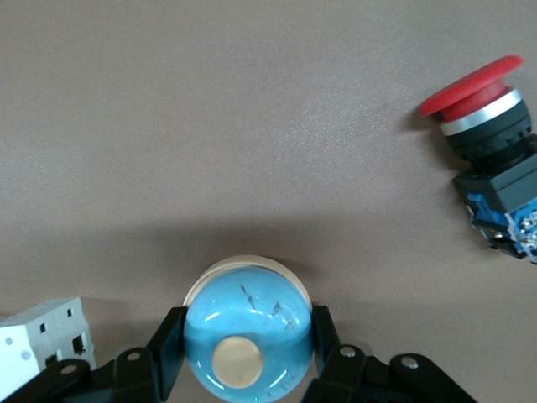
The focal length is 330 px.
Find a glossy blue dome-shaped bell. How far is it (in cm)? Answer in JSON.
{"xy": [248, 343], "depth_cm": 12.3}
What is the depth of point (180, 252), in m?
0.16
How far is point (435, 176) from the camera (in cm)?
15.3
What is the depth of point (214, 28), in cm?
15.5
